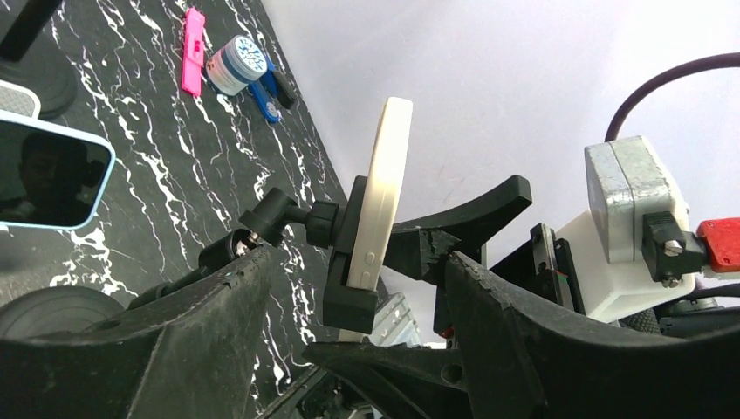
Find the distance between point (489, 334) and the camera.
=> 99 mm
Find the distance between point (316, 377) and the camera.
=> 510 mm
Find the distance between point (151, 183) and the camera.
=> 424 mm
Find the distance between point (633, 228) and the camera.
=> 149 mm
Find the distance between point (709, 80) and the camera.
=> 539 mm
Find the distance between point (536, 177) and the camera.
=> 657 mm
